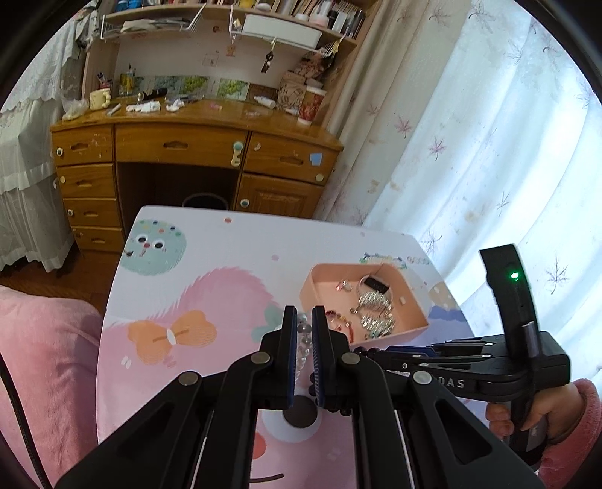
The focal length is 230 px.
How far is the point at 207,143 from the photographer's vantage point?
0.654 metres

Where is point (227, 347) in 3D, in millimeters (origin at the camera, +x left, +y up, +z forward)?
(85, -107, 245)

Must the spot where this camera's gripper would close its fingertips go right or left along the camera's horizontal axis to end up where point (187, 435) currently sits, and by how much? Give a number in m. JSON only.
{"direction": "left", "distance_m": 0.030}

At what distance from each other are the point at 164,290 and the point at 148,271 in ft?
0.138

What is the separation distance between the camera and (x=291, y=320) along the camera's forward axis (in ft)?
0.335

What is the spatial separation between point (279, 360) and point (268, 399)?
16 millimetres

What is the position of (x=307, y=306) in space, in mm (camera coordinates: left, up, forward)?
(-10, -68, 305)

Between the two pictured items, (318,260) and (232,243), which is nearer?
(232,243)

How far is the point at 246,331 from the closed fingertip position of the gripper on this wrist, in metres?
0.163

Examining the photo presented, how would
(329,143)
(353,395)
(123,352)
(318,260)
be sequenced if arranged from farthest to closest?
(329,143) > (318,260) > (123,352) > (353,395)

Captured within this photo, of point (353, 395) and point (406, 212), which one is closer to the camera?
point (353, 395)

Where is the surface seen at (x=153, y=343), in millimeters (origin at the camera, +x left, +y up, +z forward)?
(167, -100, 212)

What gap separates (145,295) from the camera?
247 mm

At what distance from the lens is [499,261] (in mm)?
107

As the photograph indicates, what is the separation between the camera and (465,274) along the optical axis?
43.7 cm

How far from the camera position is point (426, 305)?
1.344 ft

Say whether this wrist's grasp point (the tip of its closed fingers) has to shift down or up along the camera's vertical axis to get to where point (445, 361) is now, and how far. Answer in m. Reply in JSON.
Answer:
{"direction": "down", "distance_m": 0.045}

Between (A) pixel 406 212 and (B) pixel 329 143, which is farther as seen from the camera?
(B) pixel 329 143

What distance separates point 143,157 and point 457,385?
0.918 meters

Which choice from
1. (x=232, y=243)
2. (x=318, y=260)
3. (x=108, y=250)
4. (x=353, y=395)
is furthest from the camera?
(x=108, y=250)

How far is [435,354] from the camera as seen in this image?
173mm

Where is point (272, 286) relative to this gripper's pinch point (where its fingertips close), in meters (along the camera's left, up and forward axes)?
(0.039, -0.010, 0.200)

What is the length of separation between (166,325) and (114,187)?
0.767 metres

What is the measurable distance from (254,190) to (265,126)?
24.8cm

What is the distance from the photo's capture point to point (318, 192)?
90.8cm

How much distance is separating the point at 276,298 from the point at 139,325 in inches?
7.43

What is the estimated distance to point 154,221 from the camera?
33.7 cm
